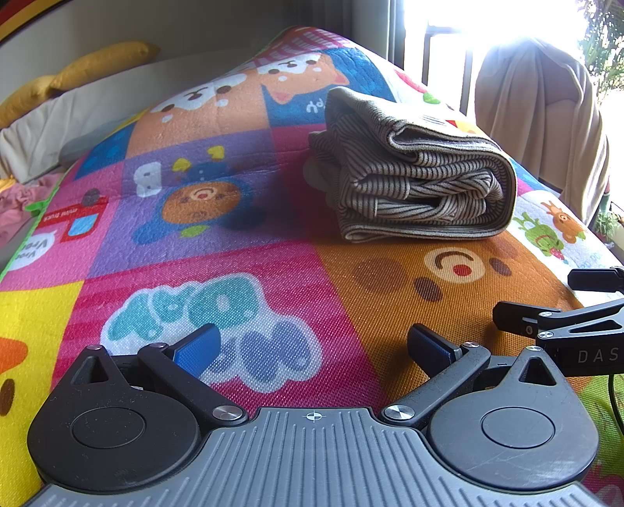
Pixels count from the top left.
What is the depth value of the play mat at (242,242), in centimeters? 22.7
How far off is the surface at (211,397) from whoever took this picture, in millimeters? 68
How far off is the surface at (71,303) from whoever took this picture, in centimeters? 16.7
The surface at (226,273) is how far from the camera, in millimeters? 198
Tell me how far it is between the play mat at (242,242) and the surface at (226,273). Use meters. 0.038
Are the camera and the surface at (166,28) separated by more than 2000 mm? No.
